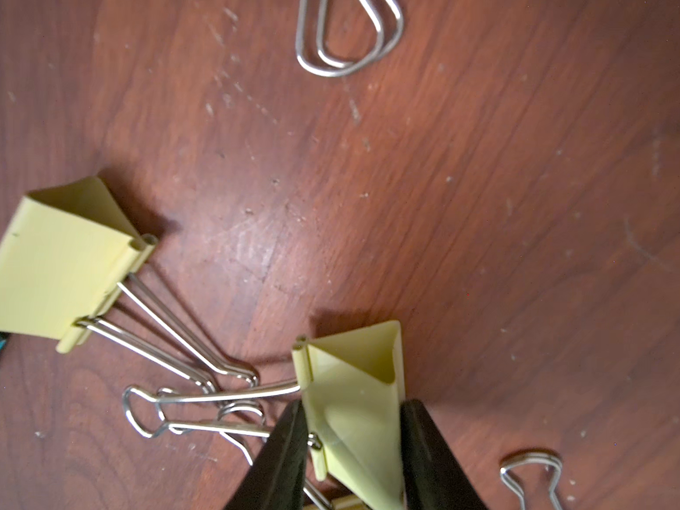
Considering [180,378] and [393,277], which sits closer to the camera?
[393,277]

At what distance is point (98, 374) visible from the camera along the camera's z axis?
11.7 centimetres

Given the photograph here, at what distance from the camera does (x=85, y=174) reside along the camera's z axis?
0.293ft

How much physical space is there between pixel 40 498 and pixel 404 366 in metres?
0.195

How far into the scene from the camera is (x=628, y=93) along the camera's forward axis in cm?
6.1

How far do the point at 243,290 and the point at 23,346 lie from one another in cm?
9.3

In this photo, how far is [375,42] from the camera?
6.5cm

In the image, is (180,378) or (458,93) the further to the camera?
(180,378)

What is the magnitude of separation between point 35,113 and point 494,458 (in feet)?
0.572

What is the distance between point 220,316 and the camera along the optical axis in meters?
0.099

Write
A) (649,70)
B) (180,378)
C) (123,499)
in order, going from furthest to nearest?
(123,499)
(180,378)
(649,70)

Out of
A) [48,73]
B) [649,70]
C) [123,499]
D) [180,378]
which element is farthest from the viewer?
[123,499]

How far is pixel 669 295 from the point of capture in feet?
0.245

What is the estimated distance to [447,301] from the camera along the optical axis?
8.5 cm

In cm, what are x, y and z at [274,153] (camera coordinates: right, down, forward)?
(-1.7, -2.5, 7.8)

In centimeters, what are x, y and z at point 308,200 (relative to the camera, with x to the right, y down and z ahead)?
(-0.8, -1.4, 8.1)

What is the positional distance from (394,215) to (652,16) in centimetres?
6.5

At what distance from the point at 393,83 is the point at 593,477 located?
0.140 m

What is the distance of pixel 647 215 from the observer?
69 millimetres

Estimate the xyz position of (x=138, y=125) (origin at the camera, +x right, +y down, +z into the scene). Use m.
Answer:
(-0.053, -0.032, 0.081)

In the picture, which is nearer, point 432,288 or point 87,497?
point 432,288

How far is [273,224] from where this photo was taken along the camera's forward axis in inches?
3.35
